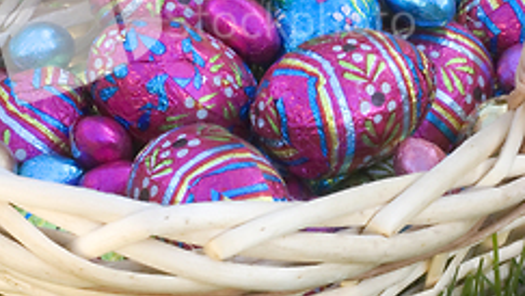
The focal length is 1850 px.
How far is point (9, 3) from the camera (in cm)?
66.6
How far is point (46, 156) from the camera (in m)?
0.62
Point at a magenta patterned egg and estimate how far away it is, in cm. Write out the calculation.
Location: (342, 102)
Edges: (256, 139), (428, 63)
Span in pixels = √((428 - 256)² + (139 - 63)²) = 188 px
True span ≈ 6.1 cm
Distance from the camera = focal length · true span / span in pixels = 1850 · 6.1 / 188 = 60.0 cm
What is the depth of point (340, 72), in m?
0.60
